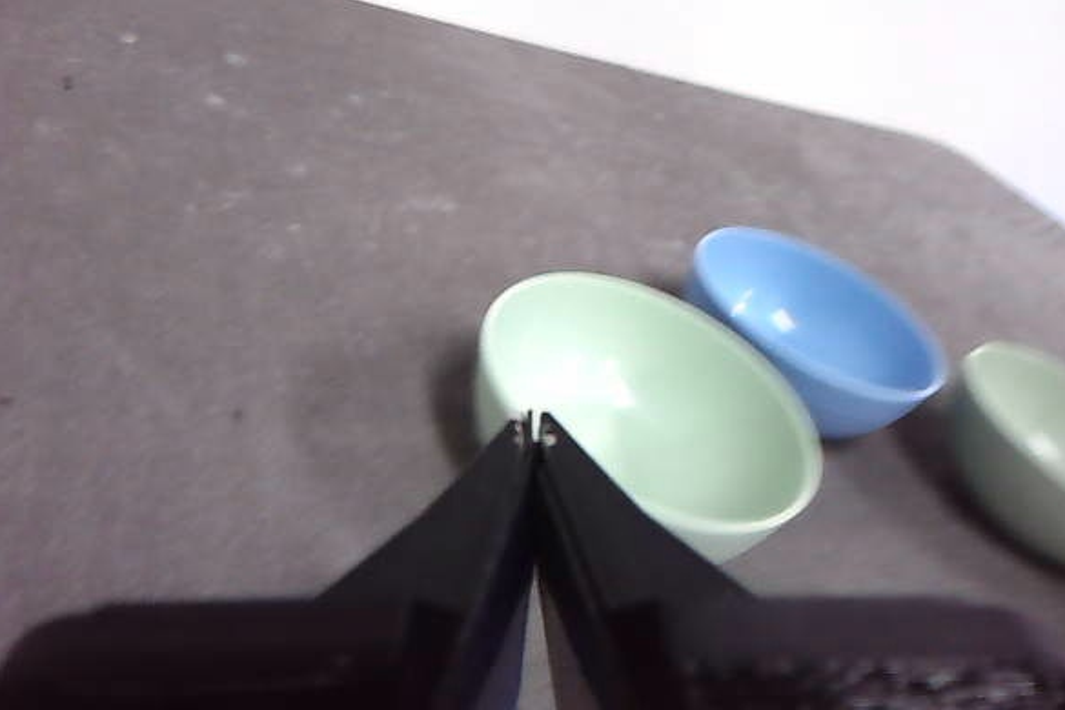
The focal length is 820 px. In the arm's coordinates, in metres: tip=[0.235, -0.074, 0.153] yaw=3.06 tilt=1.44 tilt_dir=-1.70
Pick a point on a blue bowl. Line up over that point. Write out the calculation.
Blue bowl: pixel (814, 330)
Spot straight below the gripper: below the image
Offset right in the image ≈ 0.216 m
Offset up in the image ≈ 0.312 m
Image right, in the arm's axes = (cos(yaw), sin(yaw)) = (cos(3.06), sin(3.06)) = (-0.997, 0.082)
Image up, in the arm's axes = (-sin(yaw), cos(yaw)) = (-0.082, -0.997)
Move = offset right × image right + offset up × image up = 0.216 × (-0.997, 0.082) + 0.312 × (-0.082, -0.997) = (-0.241, -0.293) m
Goal = tip + move = (0.235, -0.074) + (-0.241, -0.293) = (-0.006, -0.367) m
Length of the move = √((-0.241)² + (-0.293)²) = 0.379 m
Lined up already (within 0.02 m)? 0.379 ≥ 0.02, so no
